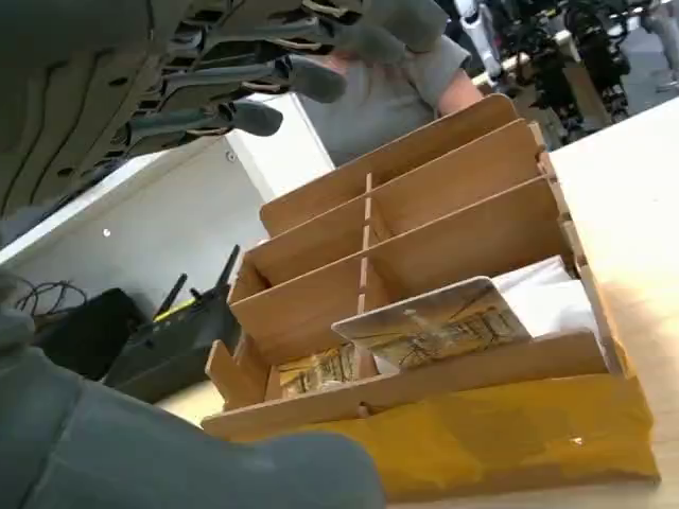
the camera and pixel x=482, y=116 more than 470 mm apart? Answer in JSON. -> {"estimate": false}
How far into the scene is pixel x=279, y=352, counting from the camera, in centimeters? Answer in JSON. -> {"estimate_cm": 25.4}
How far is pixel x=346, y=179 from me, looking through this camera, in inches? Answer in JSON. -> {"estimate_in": 11.1}
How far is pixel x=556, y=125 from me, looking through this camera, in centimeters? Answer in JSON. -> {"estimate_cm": 204.5}
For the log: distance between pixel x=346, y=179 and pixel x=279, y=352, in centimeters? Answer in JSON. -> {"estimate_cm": 11.0}
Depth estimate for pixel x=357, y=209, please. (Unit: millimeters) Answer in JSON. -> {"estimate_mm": 252}
